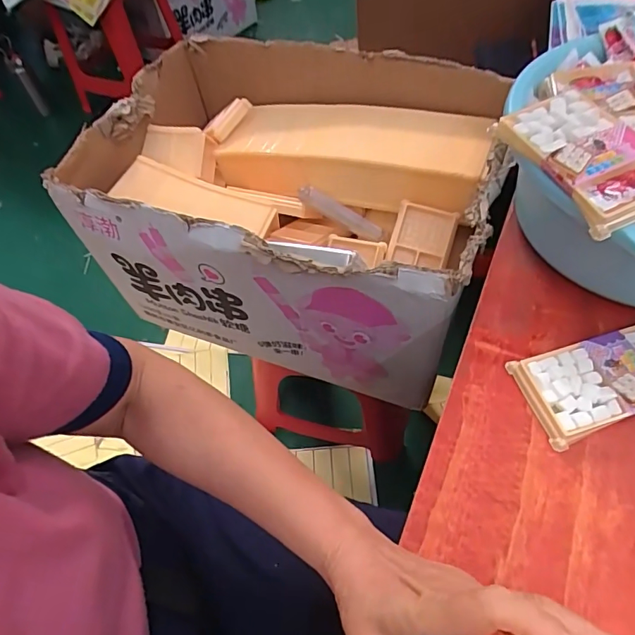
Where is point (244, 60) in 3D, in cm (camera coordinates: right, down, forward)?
(-10.7, -37.7, 69.8)

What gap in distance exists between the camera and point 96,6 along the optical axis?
123.6 cm

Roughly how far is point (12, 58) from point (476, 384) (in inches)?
67.18

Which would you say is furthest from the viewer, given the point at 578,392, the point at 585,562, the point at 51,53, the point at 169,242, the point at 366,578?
the point at 51,53

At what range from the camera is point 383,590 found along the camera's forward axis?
25.6 centimetres

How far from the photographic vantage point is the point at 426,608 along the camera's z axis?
232 millimetres

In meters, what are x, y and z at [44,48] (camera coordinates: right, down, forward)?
(-0.899, -0.883, 1.567)

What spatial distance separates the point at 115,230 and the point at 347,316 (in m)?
0.302

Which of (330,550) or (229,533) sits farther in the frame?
(229,533)

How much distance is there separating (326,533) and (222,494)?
3.18 inches

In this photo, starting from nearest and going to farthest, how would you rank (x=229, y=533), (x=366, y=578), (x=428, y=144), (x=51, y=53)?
(x=366, y=578)
(x=229, y=533)
(x=428, y=144)
(x=51, y=53)

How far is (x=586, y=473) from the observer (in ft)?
1.110

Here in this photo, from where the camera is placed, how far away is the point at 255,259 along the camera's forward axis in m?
0.490

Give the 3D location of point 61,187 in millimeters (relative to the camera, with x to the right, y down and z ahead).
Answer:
(-301, -152, 553)

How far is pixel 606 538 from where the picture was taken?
0.314 meters

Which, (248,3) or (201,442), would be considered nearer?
(201,442)

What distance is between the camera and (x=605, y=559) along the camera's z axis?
1.008 ft

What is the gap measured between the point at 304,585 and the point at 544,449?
0.226 metres

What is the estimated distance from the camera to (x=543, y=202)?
45.5 cm

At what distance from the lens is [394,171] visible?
0.605 metres

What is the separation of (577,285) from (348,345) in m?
0.267

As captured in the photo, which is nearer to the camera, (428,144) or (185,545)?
(185,545)

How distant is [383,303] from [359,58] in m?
0.399
